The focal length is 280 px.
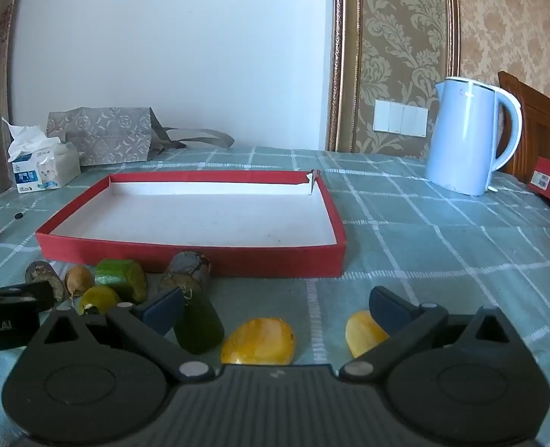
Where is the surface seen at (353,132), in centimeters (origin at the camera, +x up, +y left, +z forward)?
(25.6, -22.0, 74.2)

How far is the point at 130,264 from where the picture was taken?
0.657ft

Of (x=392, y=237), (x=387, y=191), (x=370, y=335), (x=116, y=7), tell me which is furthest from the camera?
(x=116, y=7)

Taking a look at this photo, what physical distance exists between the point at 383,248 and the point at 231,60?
72.2cm

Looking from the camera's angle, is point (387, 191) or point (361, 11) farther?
point (361, 11)

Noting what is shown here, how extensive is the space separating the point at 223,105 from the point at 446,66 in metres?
0.707

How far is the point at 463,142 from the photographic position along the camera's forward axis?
17.85 inches

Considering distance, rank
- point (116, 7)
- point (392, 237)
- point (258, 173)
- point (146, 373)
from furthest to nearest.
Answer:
1. point (116, 7)
2. point (258, 173)
3. point (392, 237)
4. point (146, 373)

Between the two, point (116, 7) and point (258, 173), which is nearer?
point (258, 173)

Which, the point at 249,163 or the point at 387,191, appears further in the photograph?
the point at 249,163

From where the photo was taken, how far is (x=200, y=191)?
39.7cm

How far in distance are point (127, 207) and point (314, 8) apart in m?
0.767

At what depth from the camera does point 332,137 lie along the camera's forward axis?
74.2 cm

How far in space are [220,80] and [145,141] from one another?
1.173 ft

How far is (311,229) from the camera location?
31.9 cm

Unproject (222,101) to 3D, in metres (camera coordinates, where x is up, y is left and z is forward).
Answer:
(0.370, 0.159, 0.790)

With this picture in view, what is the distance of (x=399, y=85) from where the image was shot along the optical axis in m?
0.680

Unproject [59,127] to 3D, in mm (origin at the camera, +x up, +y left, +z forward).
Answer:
(221, 503, 482)

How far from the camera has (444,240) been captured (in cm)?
31.3

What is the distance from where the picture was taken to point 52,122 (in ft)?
1.577

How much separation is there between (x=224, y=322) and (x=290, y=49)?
79.6cm

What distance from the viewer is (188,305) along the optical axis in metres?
0.162
